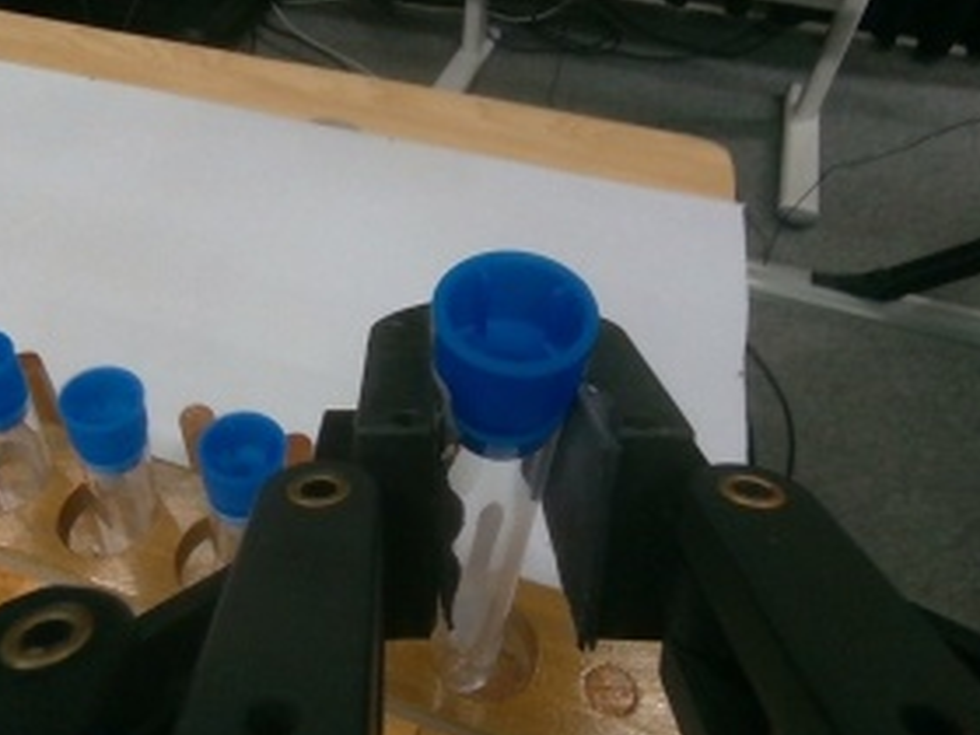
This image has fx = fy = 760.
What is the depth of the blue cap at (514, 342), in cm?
8.4
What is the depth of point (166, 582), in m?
0.163
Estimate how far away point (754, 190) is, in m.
1.478
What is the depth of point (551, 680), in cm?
15.2
